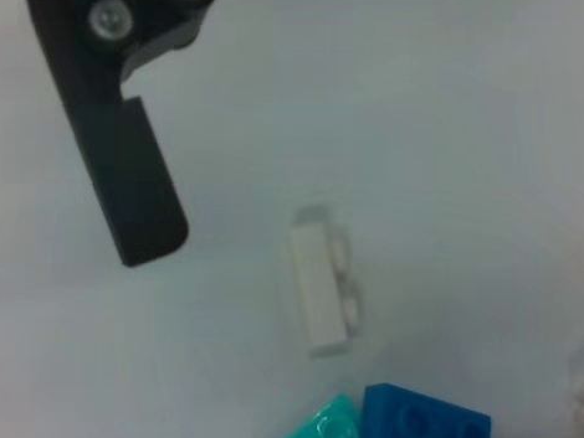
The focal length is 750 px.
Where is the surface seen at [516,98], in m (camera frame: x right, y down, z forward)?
(0.065, -0.035, 0.221)

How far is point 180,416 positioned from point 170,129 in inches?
3.15

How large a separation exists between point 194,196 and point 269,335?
0.04 meters

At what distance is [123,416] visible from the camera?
19.1cm

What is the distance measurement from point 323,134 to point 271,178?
20 millimetres

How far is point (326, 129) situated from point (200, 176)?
0.04 meters

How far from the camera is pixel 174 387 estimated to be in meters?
0.19

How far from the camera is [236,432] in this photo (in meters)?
0.19

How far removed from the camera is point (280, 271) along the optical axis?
204 millimetres

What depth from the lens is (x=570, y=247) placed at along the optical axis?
0.21 meters

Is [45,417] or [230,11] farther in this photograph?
[230,11]

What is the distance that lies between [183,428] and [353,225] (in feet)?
0.23

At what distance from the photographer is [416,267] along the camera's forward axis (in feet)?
0.67

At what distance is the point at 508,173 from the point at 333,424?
87 millimetres

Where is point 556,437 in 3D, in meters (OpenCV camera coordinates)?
(0.067, 0.056, 0.193)

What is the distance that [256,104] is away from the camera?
0.716ft

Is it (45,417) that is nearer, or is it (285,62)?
(45,417)

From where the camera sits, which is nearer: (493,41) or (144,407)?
(144,407)

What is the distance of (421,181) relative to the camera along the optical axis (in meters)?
0.21

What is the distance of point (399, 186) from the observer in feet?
0.69

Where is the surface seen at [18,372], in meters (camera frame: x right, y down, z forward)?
(-0.071, 0.040, 0.194)
